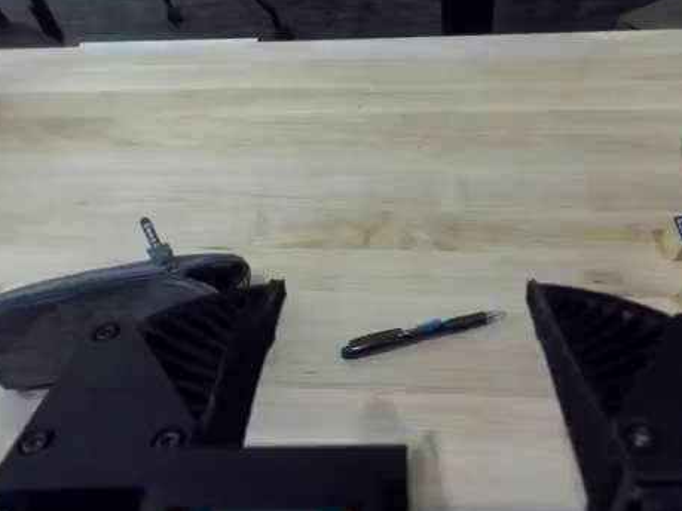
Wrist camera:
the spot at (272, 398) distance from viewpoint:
468mm
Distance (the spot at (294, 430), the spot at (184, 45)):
543mm
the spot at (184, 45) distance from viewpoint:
746mm
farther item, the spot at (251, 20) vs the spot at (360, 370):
The spot at (251, 20)
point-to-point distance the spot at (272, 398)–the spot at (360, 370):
77mm
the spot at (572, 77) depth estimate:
597mm
